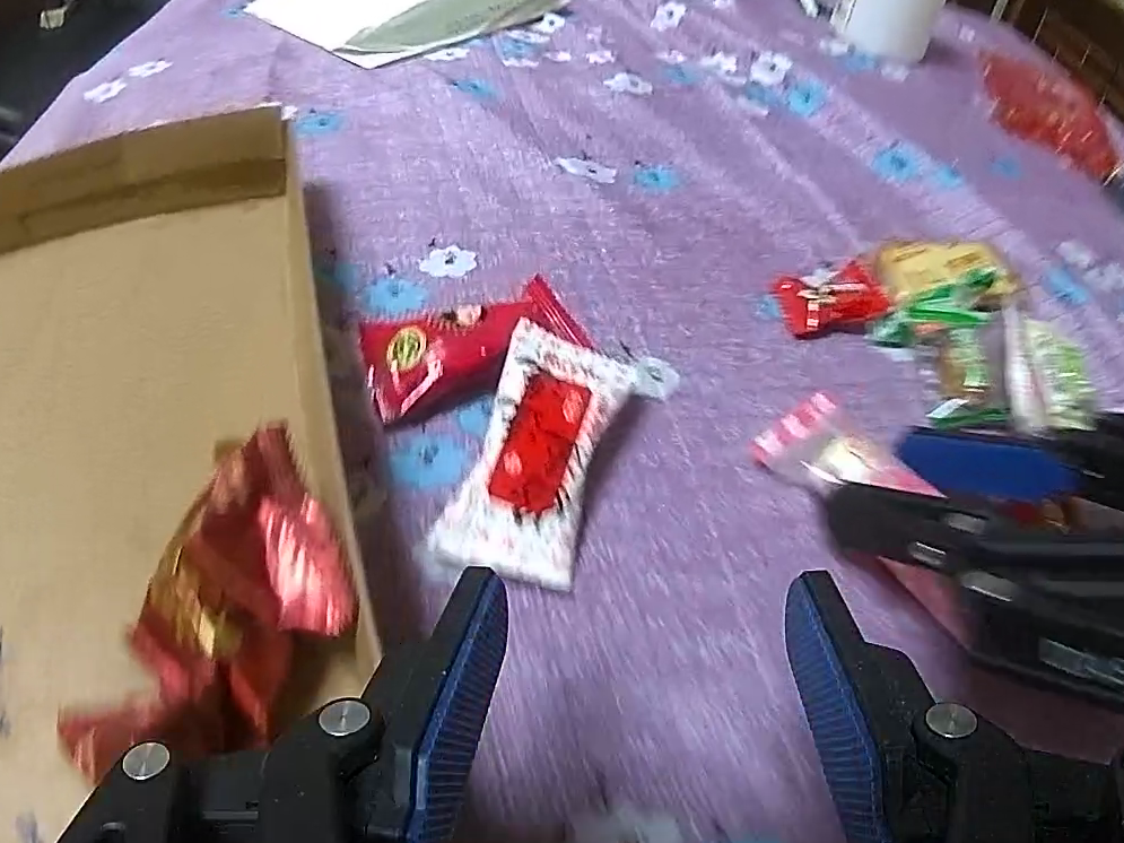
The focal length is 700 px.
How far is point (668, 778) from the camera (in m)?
0.150
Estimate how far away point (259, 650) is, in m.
0.130
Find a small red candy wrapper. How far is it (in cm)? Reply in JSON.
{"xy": [424, 364], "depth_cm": 19.9}
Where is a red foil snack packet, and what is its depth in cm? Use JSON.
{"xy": [1038, 104], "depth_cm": 46.8}
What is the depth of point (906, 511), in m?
0.163
